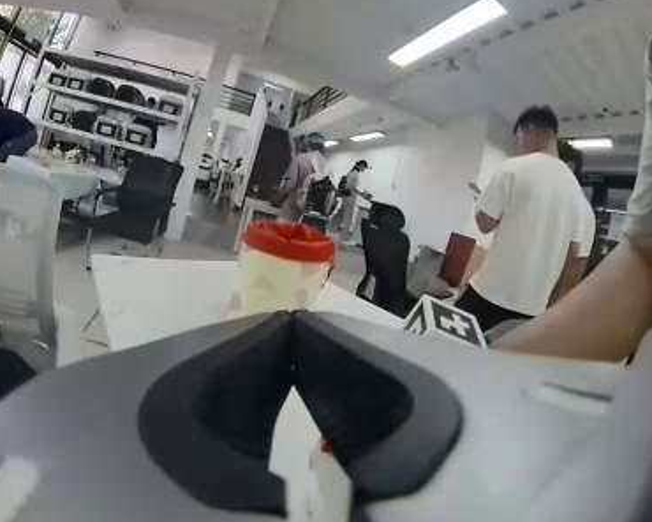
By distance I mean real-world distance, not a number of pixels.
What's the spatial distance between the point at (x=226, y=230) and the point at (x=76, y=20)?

Approximately 790 cm

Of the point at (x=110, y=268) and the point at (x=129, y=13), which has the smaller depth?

The point at (x=110, y=268)

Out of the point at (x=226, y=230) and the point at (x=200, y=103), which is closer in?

The point at (x=200, y=103)

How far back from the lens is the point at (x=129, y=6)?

Approximately 174 cm

